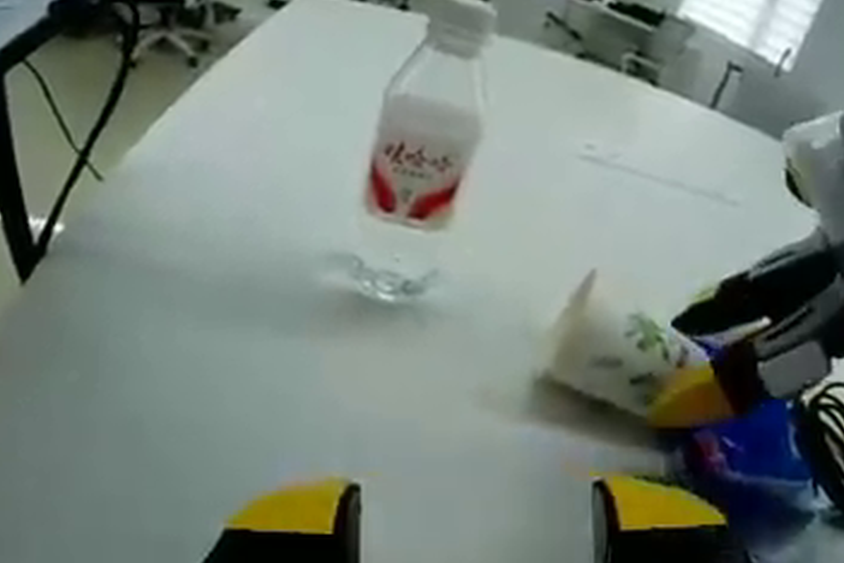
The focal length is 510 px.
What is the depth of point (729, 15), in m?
3.62
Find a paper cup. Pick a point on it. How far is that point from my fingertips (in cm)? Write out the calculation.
Where the fingertips would meet: pixel (466, 459), depth: about 12.4 cm
Paper cup: pixel (616, 354), depth: about 25.4 cm
Forward = object depth - fingertip depth = 25.4 - 12.4 = 13.0 cm
Right of the fingertips: about 7.5 cm
Down from the fingertips: about -0.3 cm
Straight-line distance = sqrt(forward^2 + right^2 + down^2) = sqrt(13.0^2 + 7.5^2 + (-0.3)^2) = 15.0 cm
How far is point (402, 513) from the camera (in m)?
0.20
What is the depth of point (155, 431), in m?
0.19
